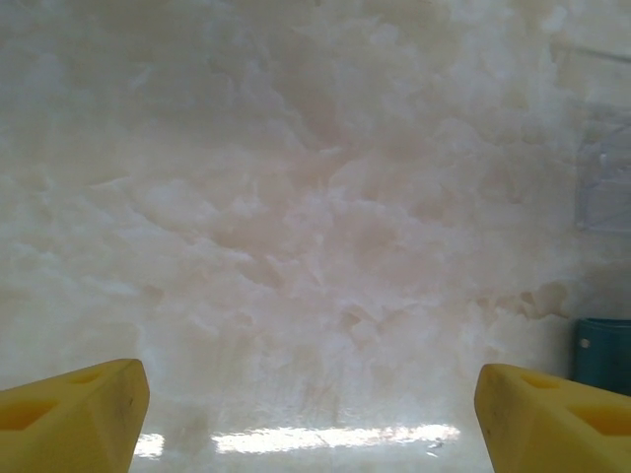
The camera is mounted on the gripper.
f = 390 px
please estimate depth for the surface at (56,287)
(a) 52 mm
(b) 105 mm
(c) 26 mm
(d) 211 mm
(d)
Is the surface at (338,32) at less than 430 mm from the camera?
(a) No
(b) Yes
(b)
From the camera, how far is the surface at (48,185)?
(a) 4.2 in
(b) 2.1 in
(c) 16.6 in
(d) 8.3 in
(d)
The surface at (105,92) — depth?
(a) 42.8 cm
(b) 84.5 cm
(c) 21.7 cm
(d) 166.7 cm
(c)
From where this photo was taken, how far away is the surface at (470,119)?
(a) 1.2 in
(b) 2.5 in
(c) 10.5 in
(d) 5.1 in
(c)
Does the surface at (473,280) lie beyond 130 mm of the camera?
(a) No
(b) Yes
(b)
